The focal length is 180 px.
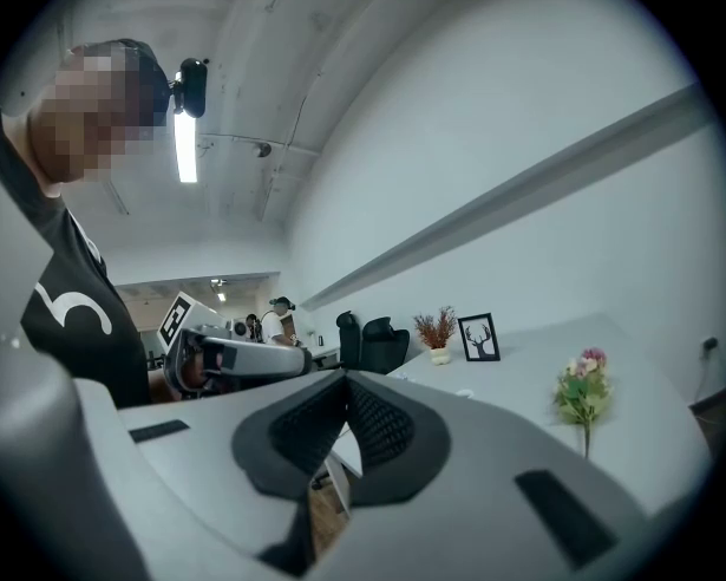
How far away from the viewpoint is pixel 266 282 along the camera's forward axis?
11.798 feet

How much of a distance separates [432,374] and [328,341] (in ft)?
6.519

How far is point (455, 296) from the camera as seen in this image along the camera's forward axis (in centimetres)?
106.9

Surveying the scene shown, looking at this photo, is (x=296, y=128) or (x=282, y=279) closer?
(x=296, y=128)

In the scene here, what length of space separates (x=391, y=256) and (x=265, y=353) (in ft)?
4.550

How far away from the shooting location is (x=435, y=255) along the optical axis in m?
1.151

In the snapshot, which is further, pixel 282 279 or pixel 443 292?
pixel 282 279

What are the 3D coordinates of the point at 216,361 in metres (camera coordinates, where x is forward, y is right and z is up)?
(0.132, -0.137, -0.068)

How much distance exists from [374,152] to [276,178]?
5.069ft

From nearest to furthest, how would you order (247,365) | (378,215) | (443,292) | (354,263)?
(247,365) < (443,292) < (378,215) < (354,263)

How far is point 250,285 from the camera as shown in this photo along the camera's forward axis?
4.146 meters

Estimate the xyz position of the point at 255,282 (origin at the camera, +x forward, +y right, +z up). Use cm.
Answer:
(417.8, -278.2, 19.3)

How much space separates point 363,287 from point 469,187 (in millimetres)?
1244

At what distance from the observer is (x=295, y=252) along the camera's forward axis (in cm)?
267.5

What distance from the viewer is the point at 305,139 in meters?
1.590

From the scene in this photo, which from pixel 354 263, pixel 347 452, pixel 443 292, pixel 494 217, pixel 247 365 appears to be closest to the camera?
pixel 247 365

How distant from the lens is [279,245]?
2.933 meters

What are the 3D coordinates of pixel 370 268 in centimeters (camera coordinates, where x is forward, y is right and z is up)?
(163.0, 6.5, 20.1)

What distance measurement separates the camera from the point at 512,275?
79.7 cm

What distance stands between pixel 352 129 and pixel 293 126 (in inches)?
23.50

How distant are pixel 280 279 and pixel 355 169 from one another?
2205 mm

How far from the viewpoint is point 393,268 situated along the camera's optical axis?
4.740ft

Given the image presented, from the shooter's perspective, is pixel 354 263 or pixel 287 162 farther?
pixel 287 162
